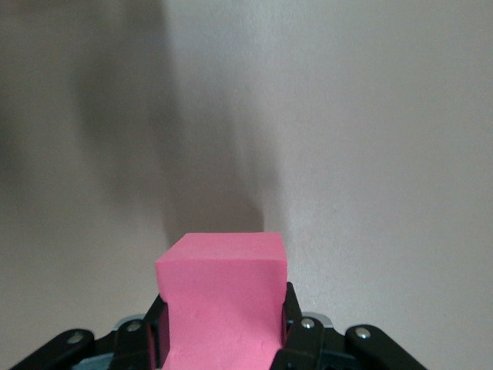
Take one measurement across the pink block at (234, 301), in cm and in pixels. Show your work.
Physical span ≈ 5.3 cm
Opposite edges: (165, 301), (283, 301)
Span in the image = 283 - 165 = 118 px
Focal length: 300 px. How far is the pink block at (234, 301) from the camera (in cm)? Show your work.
Distance from the camera = focal length × physical span / span in the image = 300 × 5.3 / 118 = 13.5 cm
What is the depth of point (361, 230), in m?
0.226
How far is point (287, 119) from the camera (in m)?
0.224
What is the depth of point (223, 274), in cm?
12.6
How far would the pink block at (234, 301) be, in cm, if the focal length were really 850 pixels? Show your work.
Distance from the camera = focal length × physical span / span in the image = 850 × 5.3 / 118 = 38.2 cm
